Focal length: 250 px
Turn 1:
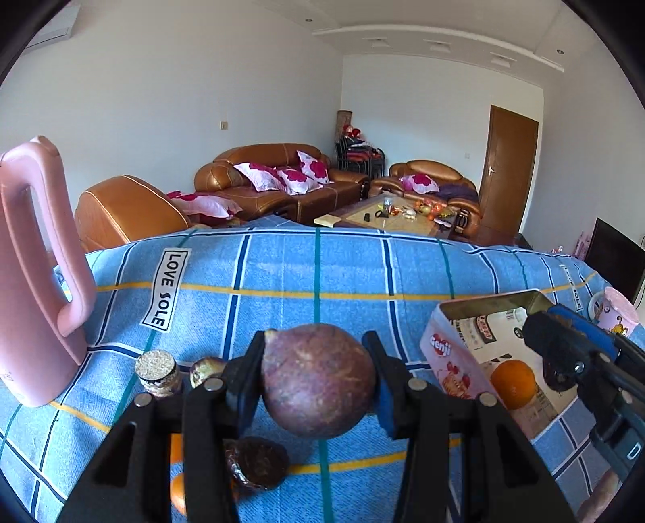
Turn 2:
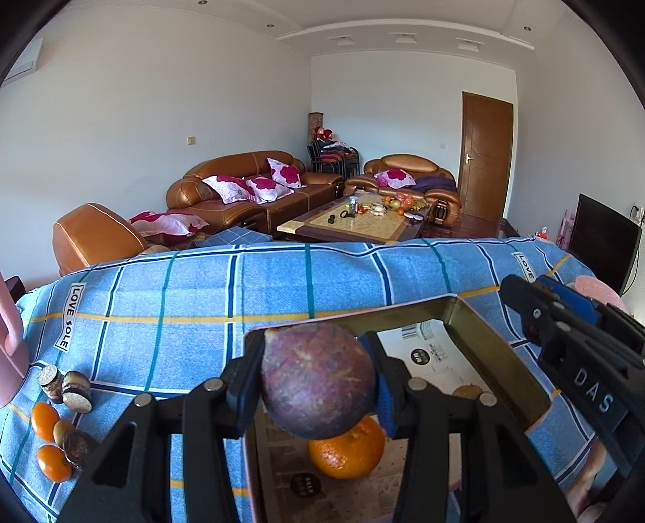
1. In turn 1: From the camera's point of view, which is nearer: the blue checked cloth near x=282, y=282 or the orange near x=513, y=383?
The orange.
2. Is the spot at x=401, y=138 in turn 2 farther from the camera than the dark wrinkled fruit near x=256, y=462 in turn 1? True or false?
True.
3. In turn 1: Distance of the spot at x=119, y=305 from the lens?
20.6 cm.
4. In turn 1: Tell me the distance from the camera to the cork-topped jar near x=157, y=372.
13.9 cm.
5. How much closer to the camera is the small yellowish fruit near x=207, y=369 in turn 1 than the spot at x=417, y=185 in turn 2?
277.3 cm.
